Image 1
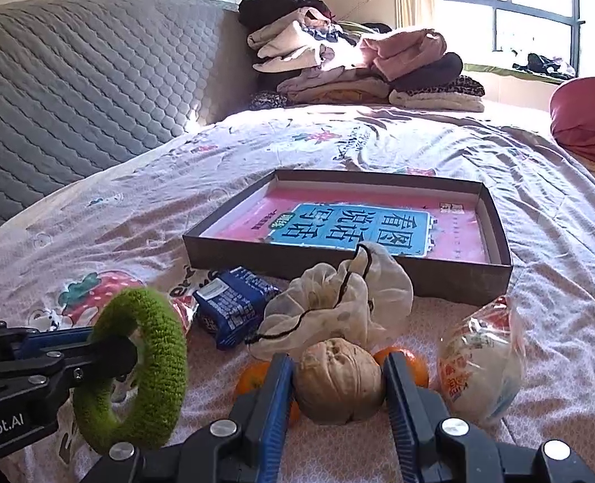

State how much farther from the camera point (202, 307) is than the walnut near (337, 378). about 14.2cm
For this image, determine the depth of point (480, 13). about 250.1cm
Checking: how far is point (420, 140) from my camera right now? about 69.7cm
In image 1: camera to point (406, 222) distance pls about 38.0cm
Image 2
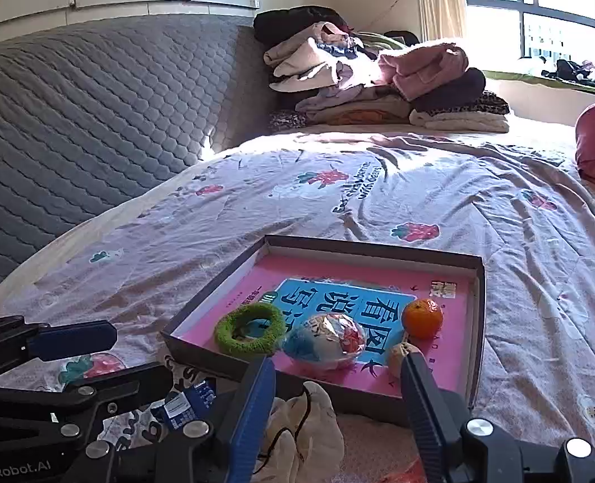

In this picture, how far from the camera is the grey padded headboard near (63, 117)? about 70.5cm
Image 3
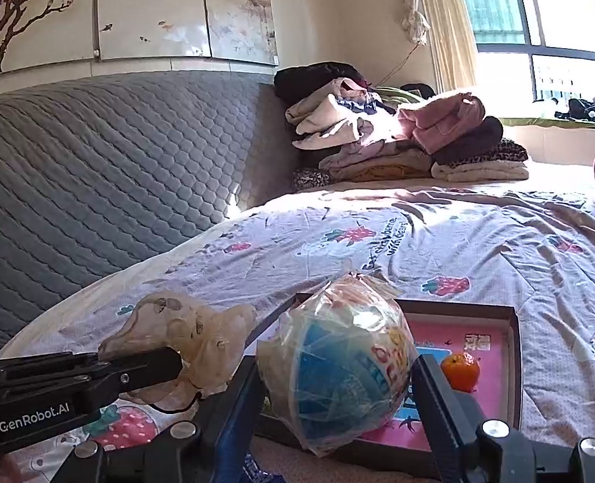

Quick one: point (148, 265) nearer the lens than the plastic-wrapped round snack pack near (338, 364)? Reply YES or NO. NO
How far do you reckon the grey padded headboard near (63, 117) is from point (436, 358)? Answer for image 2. about 96.0cm
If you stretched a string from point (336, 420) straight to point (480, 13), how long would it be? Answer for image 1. about 378.2cm
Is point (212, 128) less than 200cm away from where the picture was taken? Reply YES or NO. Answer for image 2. YES
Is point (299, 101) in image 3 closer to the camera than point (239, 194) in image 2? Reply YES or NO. NO
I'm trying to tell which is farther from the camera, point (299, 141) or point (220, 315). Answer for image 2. point (299, 141)
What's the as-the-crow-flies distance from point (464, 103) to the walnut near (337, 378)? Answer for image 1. about 135.4cm
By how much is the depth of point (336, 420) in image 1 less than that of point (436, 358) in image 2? 18.1cm
